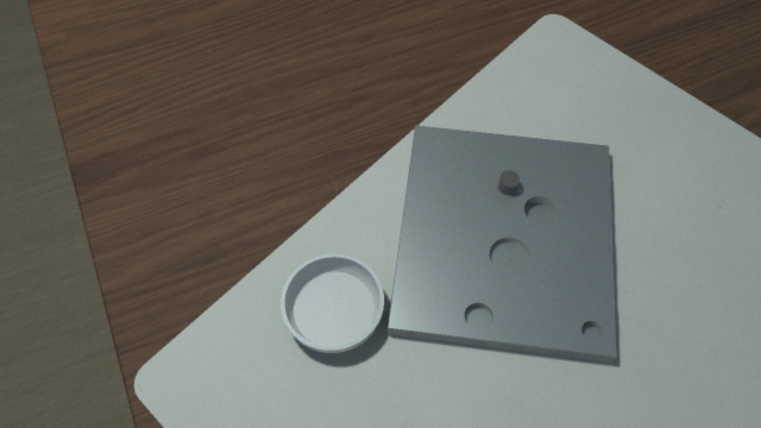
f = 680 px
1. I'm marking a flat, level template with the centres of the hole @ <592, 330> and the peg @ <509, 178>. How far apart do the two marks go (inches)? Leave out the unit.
5
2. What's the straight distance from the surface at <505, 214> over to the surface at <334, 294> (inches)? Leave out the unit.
5
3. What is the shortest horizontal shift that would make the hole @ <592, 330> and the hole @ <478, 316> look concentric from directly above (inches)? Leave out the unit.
3
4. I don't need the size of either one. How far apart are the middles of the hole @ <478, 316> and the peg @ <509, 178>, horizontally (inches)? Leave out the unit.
4
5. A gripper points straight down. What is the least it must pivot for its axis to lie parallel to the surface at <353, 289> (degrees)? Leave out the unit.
90
